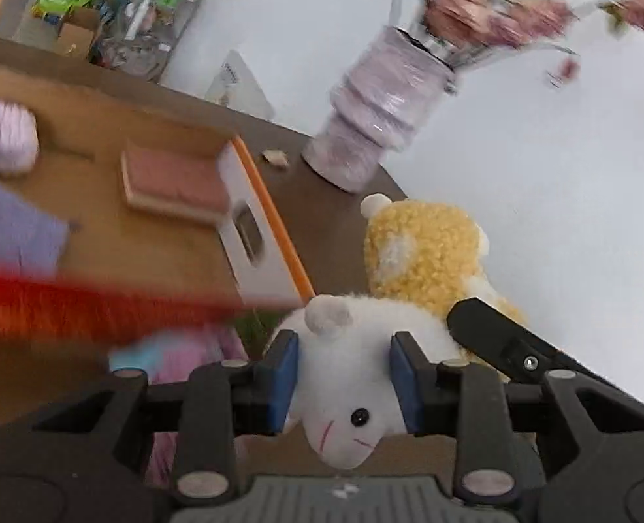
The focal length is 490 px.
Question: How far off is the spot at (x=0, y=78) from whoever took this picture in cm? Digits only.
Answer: 33.2

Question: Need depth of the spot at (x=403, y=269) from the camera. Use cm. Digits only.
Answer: 20.7

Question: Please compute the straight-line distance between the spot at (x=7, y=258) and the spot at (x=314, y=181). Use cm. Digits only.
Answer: 47.9

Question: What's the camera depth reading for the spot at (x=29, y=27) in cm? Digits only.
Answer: 202.4

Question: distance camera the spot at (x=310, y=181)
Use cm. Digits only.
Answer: 68.6

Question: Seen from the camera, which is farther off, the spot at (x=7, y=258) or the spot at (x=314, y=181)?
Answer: spot at (x=314, y=181)

